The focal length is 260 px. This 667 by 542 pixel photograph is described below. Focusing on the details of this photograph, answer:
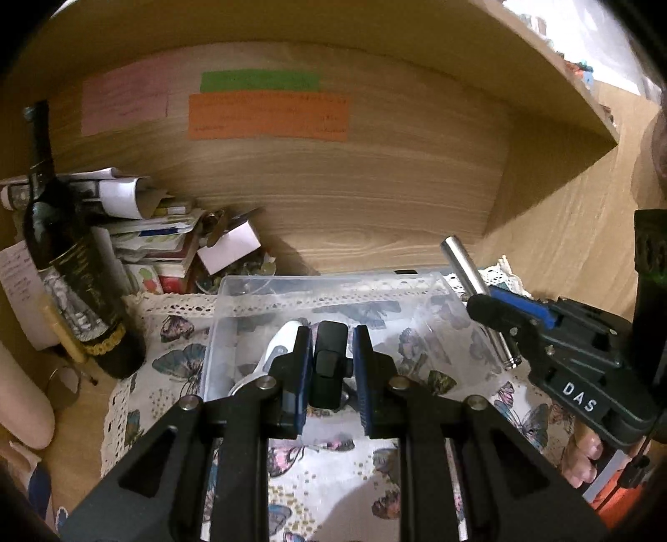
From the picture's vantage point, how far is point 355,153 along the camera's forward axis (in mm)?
320

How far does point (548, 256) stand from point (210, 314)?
49.7 cm

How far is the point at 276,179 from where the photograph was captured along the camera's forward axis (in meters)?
0.316

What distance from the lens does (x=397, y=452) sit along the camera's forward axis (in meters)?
0.185

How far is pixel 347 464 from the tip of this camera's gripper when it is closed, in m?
0.141

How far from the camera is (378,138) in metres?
0.313

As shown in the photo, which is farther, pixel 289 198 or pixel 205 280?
pixel 289 198

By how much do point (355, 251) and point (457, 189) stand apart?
210 millimetres

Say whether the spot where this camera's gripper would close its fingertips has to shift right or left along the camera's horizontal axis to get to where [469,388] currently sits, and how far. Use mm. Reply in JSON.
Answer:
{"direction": "right", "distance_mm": 159}

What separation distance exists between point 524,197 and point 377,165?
0.901 feet

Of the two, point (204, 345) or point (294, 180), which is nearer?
point (204, 345)

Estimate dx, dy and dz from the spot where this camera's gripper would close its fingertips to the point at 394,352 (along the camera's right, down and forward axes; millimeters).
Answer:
(72, 63, 155)

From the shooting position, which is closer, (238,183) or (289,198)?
(238,183)

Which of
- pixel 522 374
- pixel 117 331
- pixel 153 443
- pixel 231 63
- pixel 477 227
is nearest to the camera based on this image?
pixel 153 443

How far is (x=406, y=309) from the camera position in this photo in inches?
13.74

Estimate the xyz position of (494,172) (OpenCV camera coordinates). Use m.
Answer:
(0.297, -0.178, 0.381)

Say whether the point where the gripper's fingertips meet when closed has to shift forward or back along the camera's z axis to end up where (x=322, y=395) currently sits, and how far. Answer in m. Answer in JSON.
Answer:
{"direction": "back", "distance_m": 0.027}

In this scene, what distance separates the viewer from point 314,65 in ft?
0.771

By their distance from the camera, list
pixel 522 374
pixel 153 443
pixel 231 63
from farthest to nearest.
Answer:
pixel 522 374, pixel 231 63, pixel 153 443

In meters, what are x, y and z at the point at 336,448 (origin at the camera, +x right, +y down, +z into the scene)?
(0.002, 0.157, 0.185)

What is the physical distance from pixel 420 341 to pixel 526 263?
25.4 cm

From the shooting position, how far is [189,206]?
0.269m

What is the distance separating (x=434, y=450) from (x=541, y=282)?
42.5 cm

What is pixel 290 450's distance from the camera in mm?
177

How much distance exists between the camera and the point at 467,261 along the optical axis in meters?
0.155

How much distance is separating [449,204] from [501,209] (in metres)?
0.119

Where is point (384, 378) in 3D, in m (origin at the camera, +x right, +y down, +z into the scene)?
(0.018, 0.038, 0.083)
